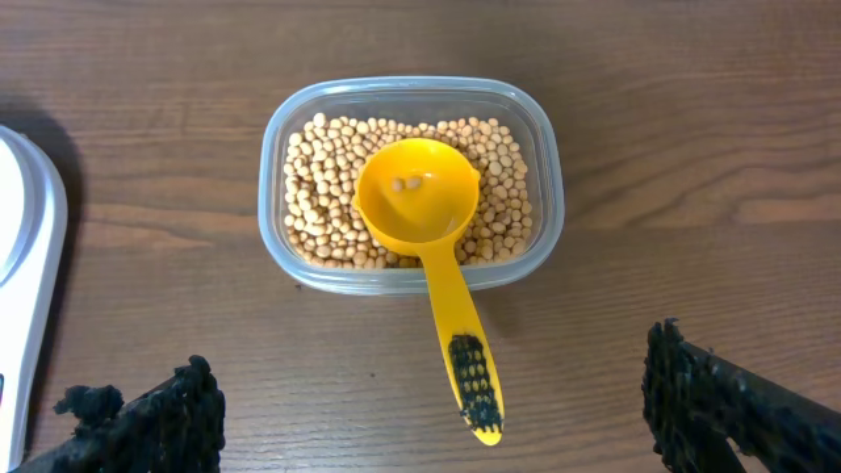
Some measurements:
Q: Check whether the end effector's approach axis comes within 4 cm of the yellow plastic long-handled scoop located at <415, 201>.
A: Yes.
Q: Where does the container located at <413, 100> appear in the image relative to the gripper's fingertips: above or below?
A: Above.
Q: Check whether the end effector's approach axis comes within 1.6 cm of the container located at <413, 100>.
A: No.
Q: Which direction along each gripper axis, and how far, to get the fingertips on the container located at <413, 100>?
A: Left: 3 mm / up: 38 mm / forward: 188 mm.
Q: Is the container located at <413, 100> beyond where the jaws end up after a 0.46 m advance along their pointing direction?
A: No.
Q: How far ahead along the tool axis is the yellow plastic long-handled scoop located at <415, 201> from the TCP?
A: About 167 mm.
